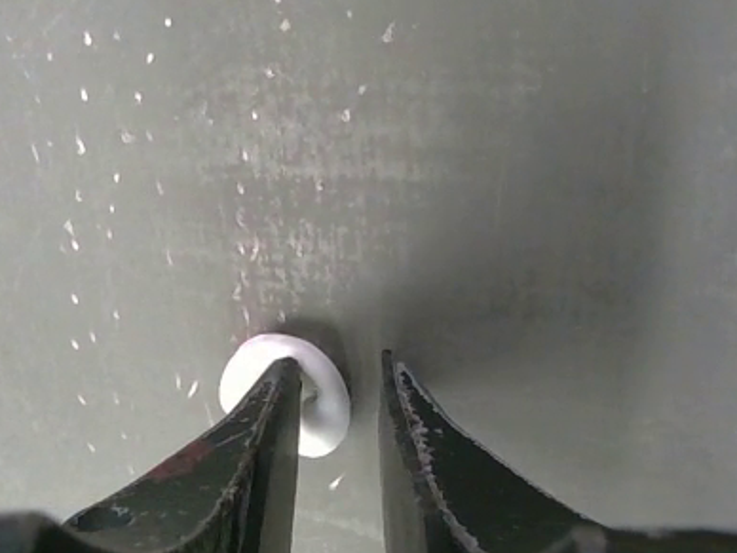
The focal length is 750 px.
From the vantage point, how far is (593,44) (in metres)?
0.117

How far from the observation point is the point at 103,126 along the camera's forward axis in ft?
0.524

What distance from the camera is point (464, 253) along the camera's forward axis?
13.7 cm

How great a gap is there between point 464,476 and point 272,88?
3.33 inches

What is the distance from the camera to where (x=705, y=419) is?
0.129 meters

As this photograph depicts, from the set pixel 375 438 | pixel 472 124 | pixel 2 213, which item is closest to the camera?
pixel 472 124

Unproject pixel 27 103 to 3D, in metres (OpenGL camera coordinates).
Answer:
(-0.077, 0.039, -0.166)

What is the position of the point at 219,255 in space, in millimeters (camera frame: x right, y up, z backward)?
(-32, 4, -159)

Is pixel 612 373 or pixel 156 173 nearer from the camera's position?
pixel 612 373

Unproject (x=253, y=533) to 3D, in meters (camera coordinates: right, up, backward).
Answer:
(-0.013, -0.030, -0.086)

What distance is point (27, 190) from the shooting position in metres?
0.174

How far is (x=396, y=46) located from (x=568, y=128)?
3.3 cm

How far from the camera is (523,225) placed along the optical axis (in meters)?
0.131

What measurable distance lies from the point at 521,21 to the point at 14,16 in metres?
0.110

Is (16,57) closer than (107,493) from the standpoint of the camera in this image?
Yes

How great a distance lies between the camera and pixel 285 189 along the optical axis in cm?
14.7

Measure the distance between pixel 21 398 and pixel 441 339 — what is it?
0.123 m

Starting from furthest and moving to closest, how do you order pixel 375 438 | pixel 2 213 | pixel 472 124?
pixel 2 213, pixel 375 438, pixel 472 124

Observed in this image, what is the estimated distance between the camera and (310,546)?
0.575 feet

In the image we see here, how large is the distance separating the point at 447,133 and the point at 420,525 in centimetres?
7.4

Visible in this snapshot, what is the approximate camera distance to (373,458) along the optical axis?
0.160 metres

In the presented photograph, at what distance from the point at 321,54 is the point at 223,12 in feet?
0.072

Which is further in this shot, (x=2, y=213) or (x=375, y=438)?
(x=2, y=213)
